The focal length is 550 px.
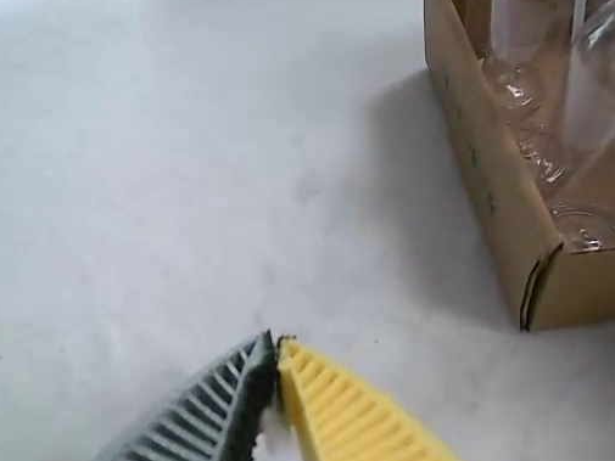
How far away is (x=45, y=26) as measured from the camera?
365mm

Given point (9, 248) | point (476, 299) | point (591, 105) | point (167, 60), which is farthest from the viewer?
point (167, 60)

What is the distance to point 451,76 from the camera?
0.23m

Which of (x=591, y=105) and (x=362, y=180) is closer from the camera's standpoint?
(x=591, y=105)

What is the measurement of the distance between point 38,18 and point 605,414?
15.47 inches

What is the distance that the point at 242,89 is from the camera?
29.8cm

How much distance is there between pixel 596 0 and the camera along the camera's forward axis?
165 mm

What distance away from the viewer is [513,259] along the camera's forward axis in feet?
0.59

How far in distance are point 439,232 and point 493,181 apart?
3.9 cm

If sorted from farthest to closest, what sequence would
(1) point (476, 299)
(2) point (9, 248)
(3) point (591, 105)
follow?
(2) point (9, 248)
(1) point (476, 299)
(3) point (591, 105)

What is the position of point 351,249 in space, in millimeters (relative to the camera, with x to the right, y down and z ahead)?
(18, 8, 225)

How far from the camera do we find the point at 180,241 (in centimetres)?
24.1

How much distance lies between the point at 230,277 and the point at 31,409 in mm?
88

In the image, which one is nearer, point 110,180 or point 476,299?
point 476,299

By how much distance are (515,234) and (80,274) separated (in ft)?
0.58

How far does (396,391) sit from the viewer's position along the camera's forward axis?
18.7 centimetres

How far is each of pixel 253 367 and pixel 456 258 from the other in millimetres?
119

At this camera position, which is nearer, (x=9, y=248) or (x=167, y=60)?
(x=9, y=248)

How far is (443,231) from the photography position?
0.22 m

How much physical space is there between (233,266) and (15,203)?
122 millimetres

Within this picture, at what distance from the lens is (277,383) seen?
12.6cm

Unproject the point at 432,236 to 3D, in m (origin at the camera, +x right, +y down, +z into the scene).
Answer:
(0.051, 0.003, 0.223)

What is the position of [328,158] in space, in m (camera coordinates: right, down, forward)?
(0.010, -0.034, 0.258)
